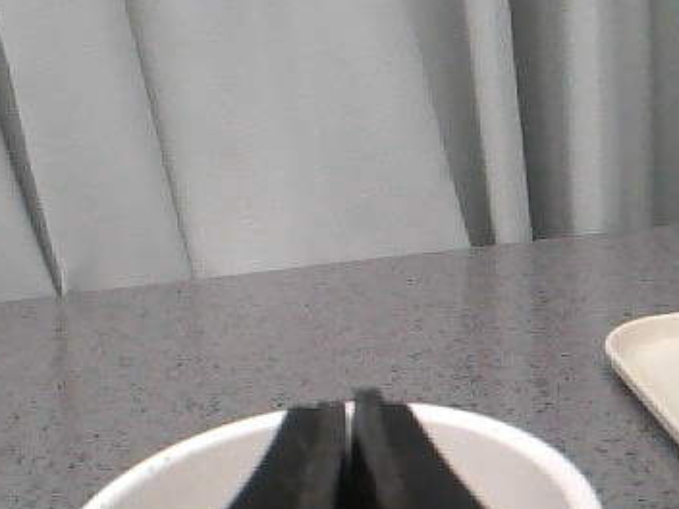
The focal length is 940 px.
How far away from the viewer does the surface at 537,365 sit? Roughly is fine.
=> 0.44 meters.
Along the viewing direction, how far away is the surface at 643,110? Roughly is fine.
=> 0.67 meters.
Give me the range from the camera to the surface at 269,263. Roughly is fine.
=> 0.65 meters.
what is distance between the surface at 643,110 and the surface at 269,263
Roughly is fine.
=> 0.28 meters.
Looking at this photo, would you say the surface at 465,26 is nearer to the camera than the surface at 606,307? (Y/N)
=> N.
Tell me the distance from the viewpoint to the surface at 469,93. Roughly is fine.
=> 0.63 meters.
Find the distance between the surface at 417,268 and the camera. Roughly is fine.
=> 0.60 meters.
